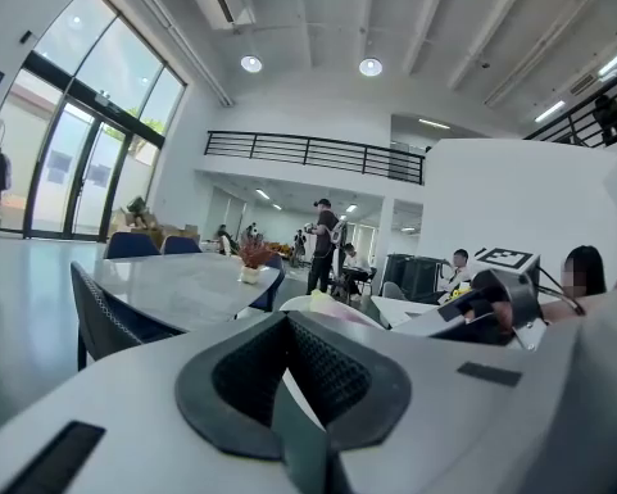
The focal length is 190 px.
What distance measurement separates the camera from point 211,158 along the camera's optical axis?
4795mm

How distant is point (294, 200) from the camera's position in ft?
23.775

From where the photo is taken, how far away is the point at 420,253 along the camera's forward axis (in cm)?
455.2

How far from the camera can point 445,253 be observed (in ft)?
11.971

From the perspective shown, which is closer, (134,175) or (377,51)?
(134,175)

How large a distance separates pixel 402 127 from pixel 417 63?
2.151 metres

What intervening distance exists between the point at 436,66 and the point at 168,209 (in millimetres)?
8750

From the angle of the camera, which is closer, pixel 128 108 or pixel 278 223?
pixel 128 108

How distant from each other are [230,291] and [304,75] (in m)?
6.667

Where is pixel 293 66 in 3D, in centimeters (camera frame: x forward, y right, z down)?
(444.2, -30.7, -552.1)

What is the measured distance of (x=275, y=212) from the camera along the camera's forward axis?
7.943 m

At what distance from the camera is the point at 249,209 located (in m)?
8.005

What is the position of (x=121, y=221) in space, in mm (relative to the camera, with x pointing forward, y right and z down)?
(2751, -3617, -378)

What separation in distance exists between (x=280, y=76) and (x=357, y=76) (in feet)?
7.951

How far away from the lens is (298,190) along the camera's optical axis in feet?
20.200

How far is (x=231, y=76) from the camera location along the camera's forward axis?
4741mm

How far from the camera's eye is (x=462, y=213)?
10.685 feet

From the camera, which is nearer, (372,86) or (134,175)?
(134,175)

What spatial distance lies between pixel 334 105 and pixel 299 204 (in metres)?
3.889

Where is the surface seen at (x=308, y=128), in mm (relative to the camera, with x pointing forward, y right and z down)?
(4795, 69, -3261)

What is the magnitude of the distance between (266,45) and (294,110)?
2.159 meters

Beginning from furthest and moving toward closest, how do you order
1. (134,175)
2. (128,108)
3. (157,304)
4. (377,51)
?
(377,51) > (134,175) > (128,108) > (157,304)

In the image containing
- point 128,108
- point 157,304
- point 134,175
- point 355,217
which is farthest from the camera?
point 355,217
